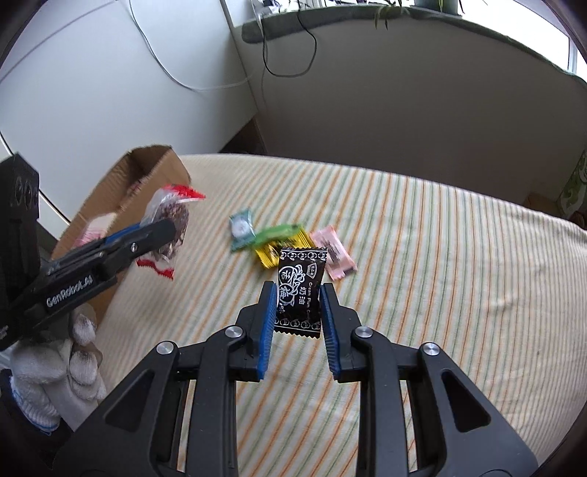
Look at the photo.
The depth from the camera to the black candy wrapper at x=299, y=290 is twelve centimetres.
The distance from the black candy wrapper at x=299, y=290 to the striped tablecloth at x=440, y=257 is thirteen centimetres.
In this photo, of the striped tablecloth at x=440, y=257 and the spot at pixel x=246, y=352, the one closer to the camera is the spot at pixel x=246, y=352.
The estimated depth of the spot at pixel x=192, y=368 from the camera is six centimetres.
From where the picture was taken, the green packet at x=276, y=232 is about twenty centimetres away.
